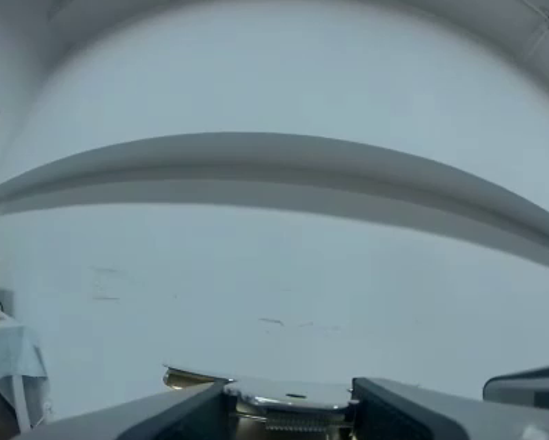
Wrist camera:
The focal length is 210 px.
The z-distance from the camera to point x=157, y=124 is 630 mm.
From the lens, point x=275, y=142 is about 600 mm away.
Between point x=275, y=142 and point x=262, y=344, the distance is 574 mm.
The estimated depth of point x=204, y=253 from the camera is 626 mm.
